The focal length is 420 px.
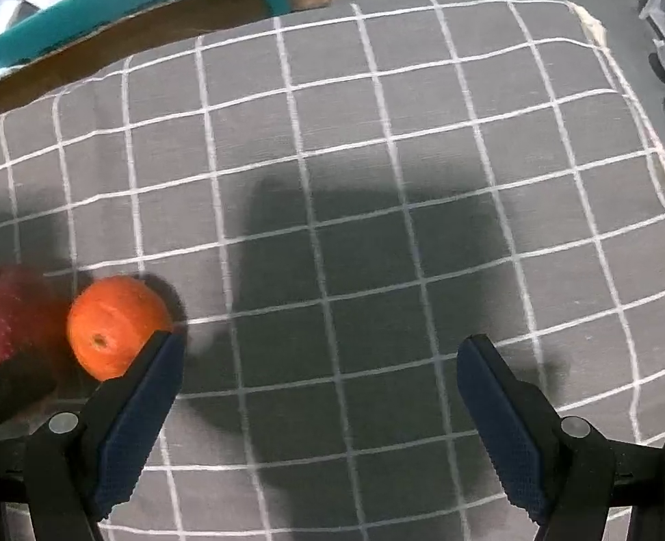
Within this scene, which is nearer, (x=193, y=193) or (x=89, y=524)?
(x=89, y=524)

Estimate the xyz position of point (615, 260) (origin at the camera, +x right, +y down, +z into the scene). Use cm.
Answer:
(12.1, -0.1, 15.1)

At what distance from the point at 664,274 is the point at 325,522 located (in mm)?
177

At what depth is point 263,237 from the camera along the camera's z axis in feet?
0.594

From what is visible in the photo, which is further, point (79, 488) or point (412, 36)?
point (412, 36)

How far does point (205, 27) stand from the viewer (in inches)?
13.00

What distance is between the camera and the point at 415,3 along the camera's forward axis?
178 millimetres

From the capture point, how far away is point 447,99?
17.7 cm

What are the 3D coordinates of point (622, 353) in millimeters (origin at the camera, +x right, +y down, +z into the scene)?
(118, 37, 141)

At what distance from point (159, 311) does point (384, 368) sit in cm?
9.2

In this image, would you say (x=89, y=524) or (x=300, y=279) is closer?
(x=89, y=524)

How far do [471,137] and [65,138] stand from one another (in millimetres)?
199

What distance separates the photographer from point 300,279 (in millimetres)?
177

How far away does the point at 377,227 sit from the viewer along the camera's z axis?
0.178m

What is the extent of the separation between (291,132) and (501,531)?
0.196 meters

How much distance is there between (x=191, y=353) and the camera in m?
0.174

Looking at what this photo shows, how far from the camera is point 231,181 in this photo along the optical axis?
18.4 cm
